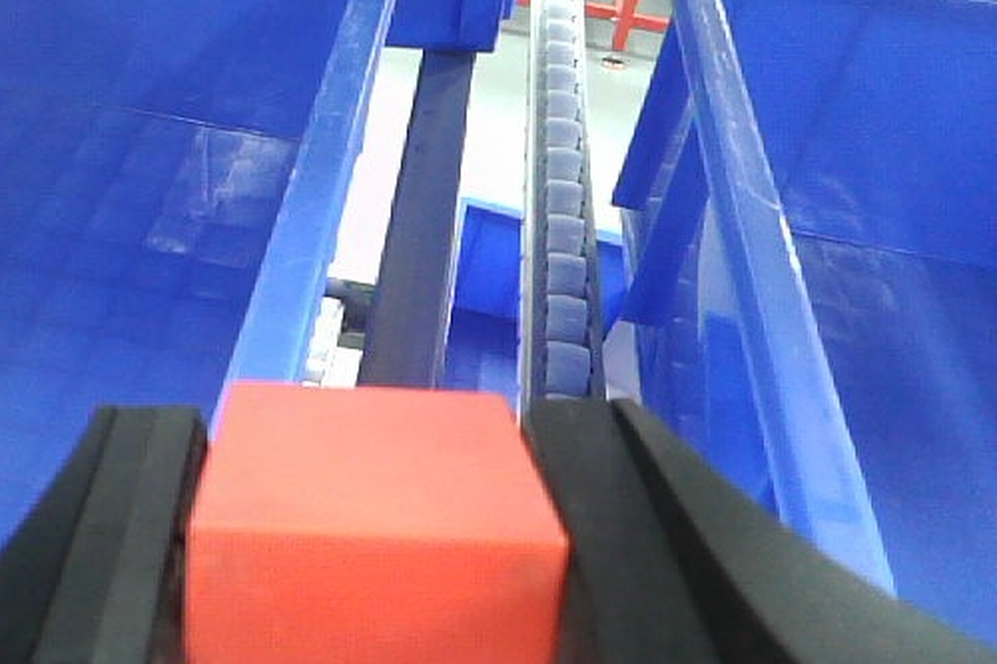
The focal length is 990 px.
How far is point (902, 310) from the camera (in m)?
0.580
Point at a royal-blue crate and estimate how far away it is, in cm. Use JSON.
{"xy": [322, 214], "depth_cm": 31.9}
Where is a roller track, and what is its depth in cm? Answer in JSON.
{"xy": [563, 196], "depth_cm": 63.4}
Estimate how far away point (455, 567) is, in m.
0.085
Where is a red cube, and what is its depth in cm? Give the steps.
Position in the image: (377, 543)
Edge pixels: (187, 545), (570, 557)
Size in the image = sqrt((570 - 187)**2 + (557 - 545)**2) = 383 px
Actual size ~ 3.3 cm
Distance from the camera = focal length * actual size / size in the image = 990 * 3.3 / 383 = 8.5 cm
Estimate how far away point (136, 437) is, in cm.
10.1
